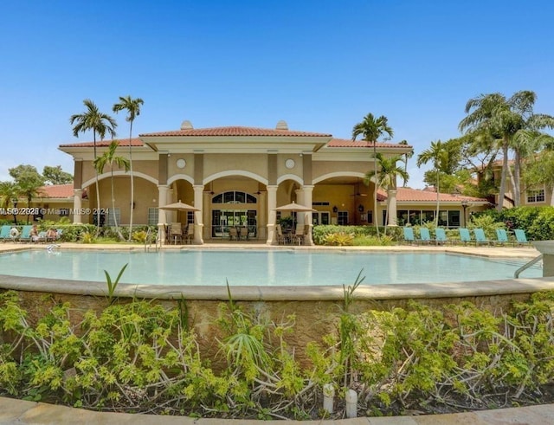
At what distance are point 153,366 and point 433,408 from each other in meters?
2.17

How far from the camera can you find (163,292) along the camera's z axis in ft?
9.84

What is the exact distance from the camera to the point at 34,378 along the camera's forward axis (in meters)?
2.54

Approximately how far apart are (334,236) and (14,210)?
24883 millimetres

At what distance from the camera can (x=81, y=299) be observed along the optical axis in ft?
10.2

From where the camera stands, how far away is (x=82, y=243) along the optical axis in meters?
19.8

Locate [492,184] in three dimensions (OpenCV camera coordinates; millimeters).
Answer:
(21956, -2827, 34562)

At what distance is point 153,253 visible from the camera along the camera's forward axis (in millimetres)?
16344

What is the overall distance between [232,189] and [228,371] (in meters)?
23.5

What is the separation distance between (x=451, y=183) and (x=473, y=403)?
41.9 meters

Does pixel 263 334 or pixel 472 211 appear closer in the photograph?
pixel 263 334

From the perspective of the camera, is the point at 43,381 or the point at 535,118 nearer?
the point at 43,381

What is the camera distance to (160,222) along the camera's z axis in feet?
68.9

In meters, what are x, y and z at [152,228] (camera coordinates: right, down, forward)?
(-7.90, 1.05, 21.55)

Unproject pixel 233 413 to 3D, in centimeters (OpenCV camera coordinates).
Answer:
(-32, 148, 249)

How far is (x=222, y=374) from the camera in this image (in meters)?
2.61

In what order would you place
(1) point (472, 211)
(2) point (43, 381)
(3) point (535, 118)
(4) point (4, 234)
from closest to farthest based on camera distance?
(2) point (43, 381) → (4) point (4, 234) → (3) point (535, 118) → (1) point (472, 211)

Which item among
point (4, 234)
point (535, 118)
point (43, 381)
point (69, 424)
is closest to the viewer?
point (69, 424)

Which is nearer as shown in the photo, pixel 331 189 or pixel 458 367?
pixel 458 367

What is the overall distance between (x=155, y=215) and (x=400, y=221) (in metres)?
17.9

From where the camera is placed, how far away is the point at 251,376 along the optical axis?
96.2 inches

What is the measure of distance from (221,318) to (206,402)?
2.02ft

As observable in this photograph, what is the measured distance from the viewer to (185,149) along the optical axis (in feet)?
68.7
